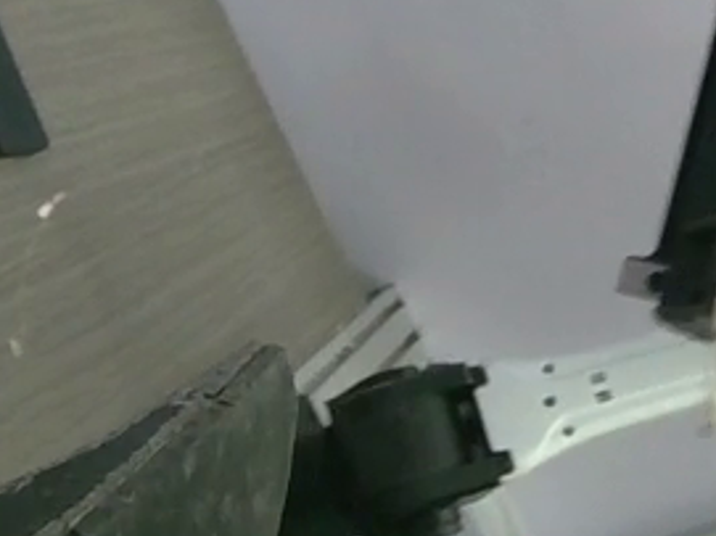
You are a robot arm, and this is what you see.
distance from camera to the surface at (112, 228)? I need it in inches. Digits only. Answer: 26.0
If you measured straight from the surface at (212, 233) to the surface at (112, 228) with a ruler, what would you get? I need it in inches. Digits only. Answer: 3.7
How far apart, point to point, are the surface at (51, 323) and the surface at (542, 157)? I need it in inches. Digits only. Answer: 15.7
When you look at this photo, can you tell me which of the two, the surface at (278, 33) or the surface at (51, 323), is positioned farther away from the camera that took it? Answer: surface at (278, 33)
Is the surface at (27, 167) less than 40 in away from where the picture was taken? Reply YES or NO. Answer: YES
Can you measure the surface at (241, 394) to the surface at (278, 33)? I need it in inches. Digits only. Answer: 31.2
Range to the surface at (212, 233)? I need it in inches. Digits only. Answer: 29.3
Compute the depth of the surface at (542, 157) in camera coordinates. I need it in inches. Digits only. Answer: 33.6
